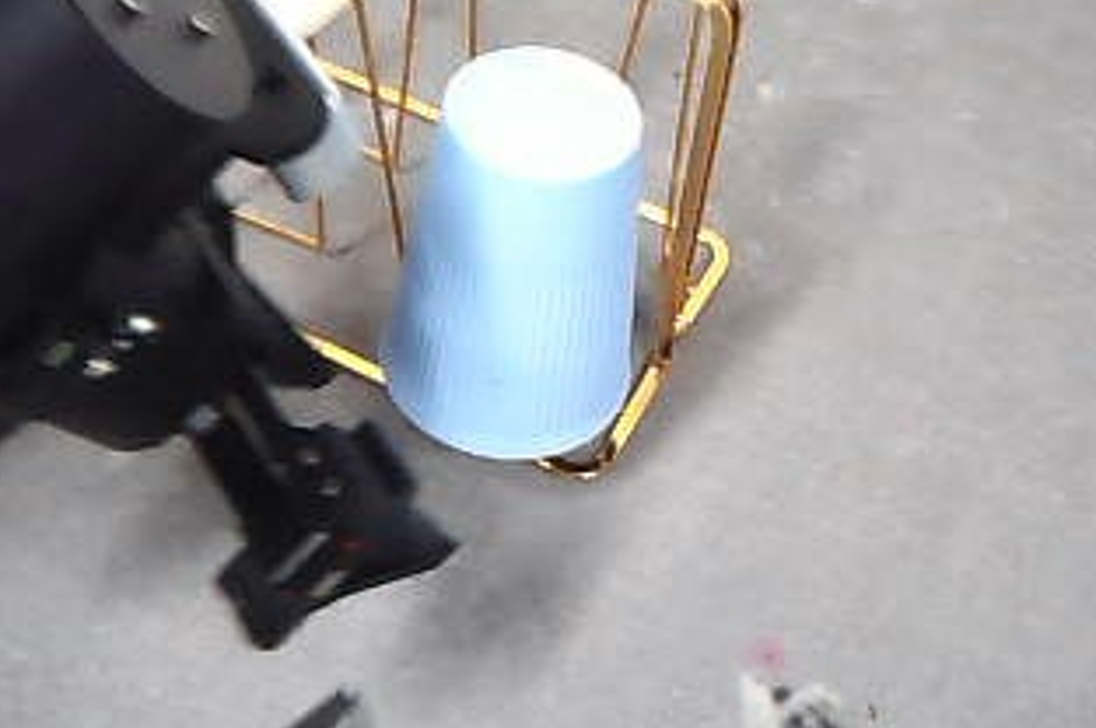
Q: how long the blue cup near column 509, row 316 in real life
(Unit: millimetres)
A: approximately 125 millimetres
Q: Planning a pinch grasp on the blue cup near column 509, row 316: how wide is it in millimetres?
A: approximately 66 millimetres
Q: Give me the depth of the blue cup near column 509, row 316. (Unit: millimetres)
A: approximately 454 millimetres
